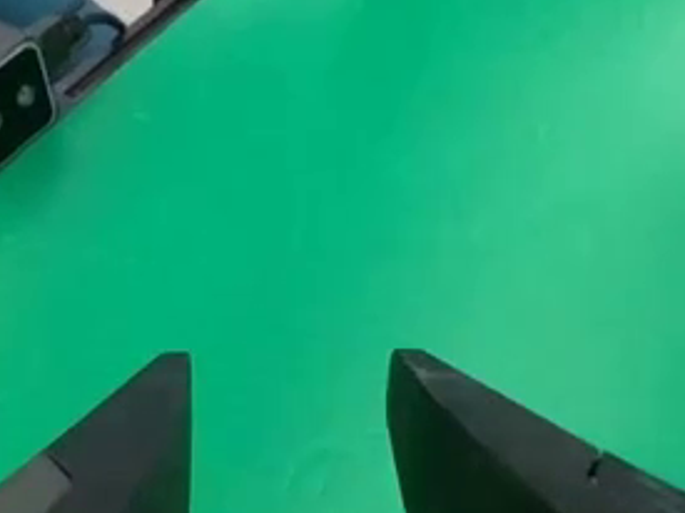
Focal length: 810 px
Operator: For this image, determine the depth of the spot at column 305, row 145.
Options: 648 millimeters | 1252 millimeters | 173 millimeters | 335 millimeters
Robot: 335 millimeters
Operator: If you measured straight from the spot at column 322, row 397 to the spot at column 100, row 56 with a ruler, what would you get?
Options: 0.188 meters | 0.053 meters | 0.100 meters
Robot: 0.188 meters
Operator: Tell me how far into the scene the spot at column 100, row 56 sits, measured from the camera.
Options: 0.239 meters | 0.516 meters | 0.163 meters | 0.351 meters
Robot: 0.351 meters
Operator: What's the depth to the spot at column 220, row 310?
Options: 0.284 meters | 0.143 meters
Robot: 0.284 meters
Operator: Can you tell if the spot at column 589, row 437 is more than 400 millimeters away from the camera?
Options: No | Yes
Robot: No
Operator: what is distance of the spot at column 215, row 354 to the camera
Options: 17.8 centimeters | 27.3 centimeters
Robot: 27.3 centimeters
